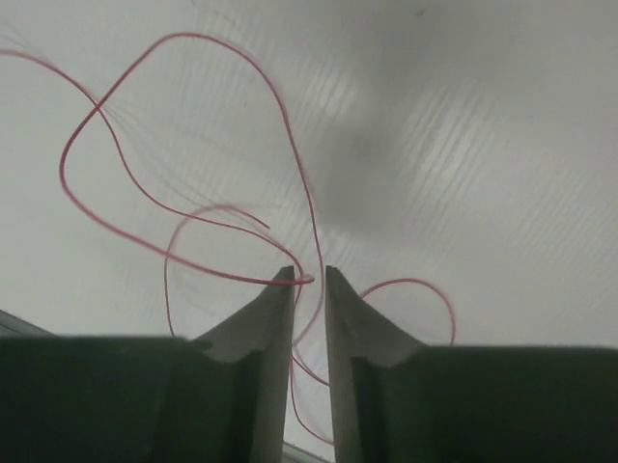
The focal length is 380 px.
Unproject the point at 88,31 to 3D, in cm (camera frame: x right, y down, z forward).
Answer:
(-10.4, -9.6, 17.4)

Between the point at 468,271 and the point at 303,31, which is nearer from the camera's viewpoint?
the point at 303,31

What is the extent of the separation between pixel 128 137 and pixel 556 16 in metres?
0.20

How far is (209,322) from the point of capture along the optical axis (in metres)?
0.23

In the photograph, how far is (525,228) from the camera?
0.582 ft

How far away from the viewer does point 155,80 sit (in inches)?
7.01

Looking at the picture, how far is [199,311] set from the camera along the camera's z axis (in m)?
0.22

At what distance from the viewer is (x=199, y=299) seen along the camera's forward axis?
22.1 cm

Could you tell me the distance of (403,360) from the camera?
0.04m

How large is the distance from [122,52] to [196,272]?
0.382 ft

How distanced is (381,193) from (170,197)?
0.11 metres

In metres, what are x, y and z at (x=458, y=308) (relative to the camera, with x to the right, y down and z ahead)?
(0.078, 0.038, 0.198)

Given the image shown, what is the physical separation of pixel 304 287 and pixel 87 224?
129mm

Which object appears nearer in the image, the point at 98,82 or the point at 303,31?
the point at 303,31

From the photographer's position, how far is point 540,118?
159 mm

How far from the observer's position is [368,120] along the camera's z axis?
0.558ft

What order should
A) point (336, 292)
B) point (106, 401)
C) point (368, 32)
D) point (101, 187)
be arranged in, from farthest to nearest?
point (101, 187) → point (368, 32) → point (336, 292) → point (106, 401)

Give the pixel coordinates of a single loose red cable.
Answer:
[116, 193]
